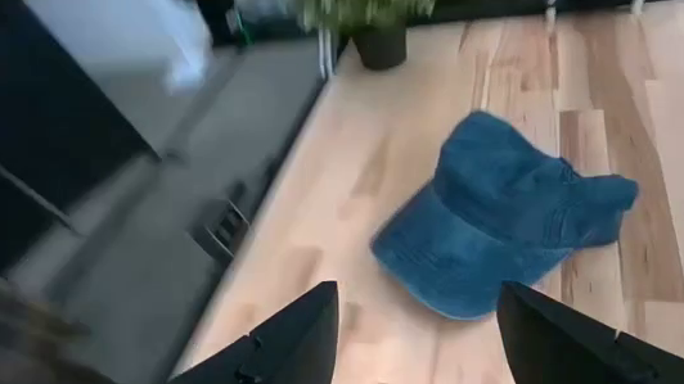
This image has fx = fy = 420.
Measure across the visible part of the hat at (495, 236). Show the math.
True size: about 16.6 cm
Opposite edges: (440, 312), (555, 157)
Size in the image = sqrt((555 - 440)^2 + (312 - 157)^2) = 193 px
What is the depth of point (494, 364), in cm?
31.1
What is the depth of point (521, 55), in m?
0.548
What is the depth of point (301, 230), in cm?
44.7
